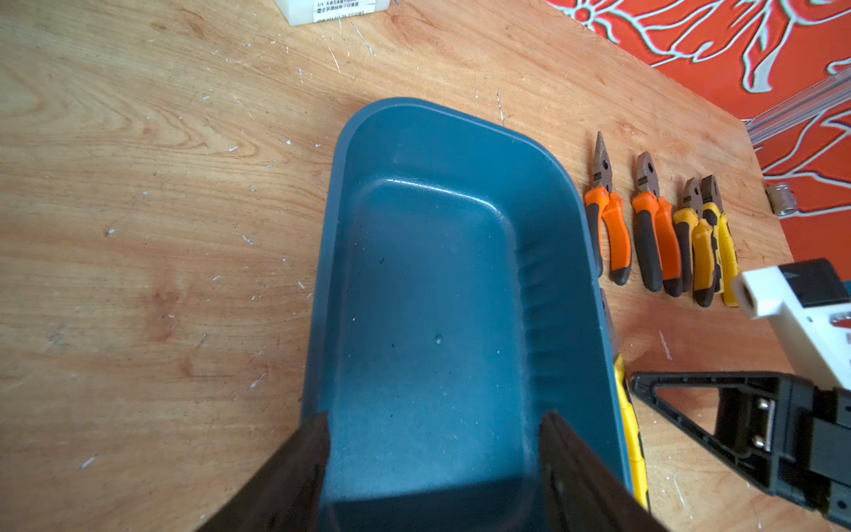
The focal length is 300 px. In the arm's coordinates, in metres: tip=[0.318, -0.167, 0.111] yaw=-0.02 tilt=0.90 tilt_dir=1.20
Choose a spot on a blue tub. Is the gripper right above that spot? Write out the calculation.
Blue tub: pixel (459, 342)
Where the gripper would land: (366, 404)
Gap right in the picture ≈ 0.061 m
Gap up in the picture ≈ 0.036 m
Picture right, in the arm's axes = (cos(yaw), sin(yaw)) = (cos(-0.02), sin(-0.02)) = (1.000, -0.020)
Picture up, in the arm's axes = (-sin(yaw), cos(yaw)) = (0.020, 1.000)
Move = gap right × picture right + gap up × picture up = 0.061 × (1.000, -0.020) + 0.036 × (0.020, 1.000) = (0.062, 0.035) m
Target = tip + move = (0.318, -0.167) + (0.062, 0.035) = (0.380, -0.132) m
Distance to move = √(0.062² + 0.035²) = 0.071 m
Lined up (within 0.02 m)? 0.071 ≥ 0.02, so no
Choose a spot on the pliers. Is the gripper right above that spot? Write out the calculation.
Pliers: pixel (604, 204)
Where the gripper would land: (366, 404)
Gap right in the picture ≈ 0.220 m
Gap up in the picture ≈ 0.165 m
Picture right, in the arm's axes = (cos(yaw), sin(yaw)) = (cos(-0.02), sin(-0.02)) = (1.000, -0.020)
Picture up, in the arm's axes = (-sin(yaw), cos(yaw)) = (0.020, 1.000)
Move = gap right × picture right + gap up × picture up = 0.220 × (1.000, -0.020) + 0.165 × (0.020, 1.000) = (0.223, 0.161) m
Target = tip + move = (0.318, -0.167) + (0.223, 0.161) = (0.541, -0.006) m
Distance to move = √(0.223² + 0.161²) = 0.275 m
Lined up (within 0.02 m)? 0.275 ≥ 0.02, so no
